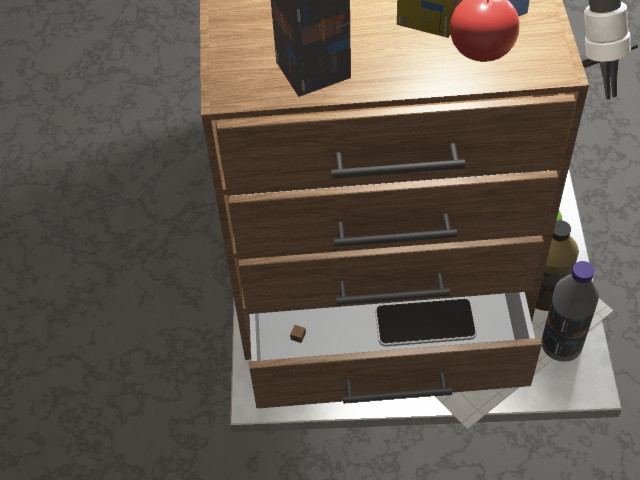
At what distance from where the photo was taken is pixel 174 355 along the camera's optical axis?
8.922 ft

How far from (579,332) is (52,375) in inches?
61.33

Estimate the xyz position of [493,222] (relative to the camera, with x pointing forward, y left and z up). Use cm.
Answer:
(140.8, -23.1, 2.3)

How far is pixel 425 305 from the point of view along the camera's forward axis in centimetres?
169.4

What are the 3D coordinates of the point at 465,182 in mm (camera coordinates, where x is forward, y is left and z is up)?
(1341, -184, 73)

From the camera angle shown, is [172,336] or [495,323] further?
[172,336]

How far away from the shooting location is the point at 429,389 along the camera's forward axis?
1541 mm

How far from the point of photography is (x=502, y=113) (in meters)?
1.238

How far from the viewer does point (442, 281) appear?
4.883ft

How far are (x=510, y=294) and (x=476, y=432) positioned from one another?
0.978 metres

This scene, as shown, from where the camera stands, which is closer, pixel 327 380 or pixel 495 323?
pixel 327 380

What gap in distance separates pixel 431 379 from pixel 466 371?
53 mm

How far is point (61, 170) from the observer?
3105mm

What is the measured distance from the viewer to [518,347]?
4.971 ft

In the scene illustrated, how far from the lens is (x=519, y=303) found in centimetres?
160.1

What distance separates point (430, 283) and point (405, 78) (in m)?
0.374

